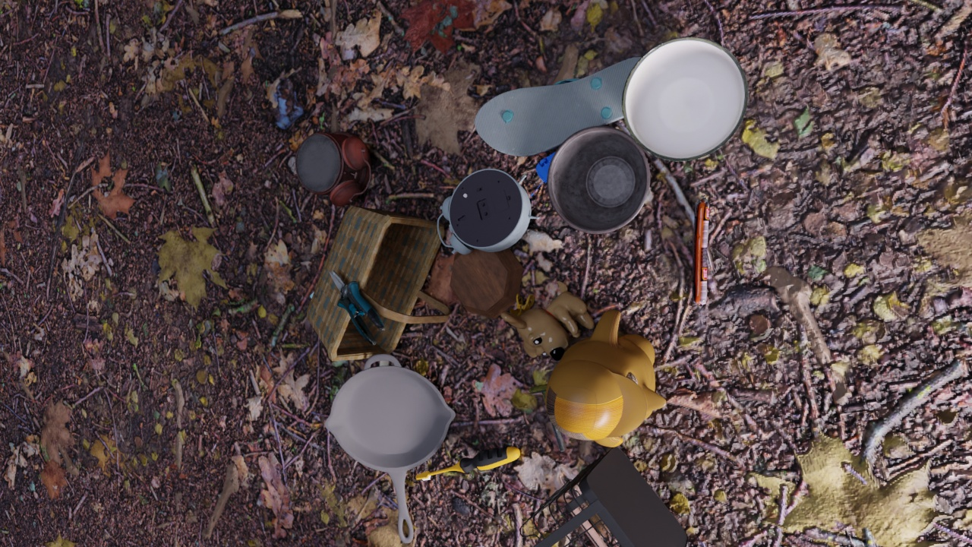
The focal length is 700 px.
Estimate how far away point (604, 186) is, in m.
0.940
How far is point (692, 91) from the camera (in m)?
0.870
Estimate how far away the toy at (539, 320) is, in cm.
102.1
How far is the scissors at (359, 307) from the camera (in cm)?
102.3
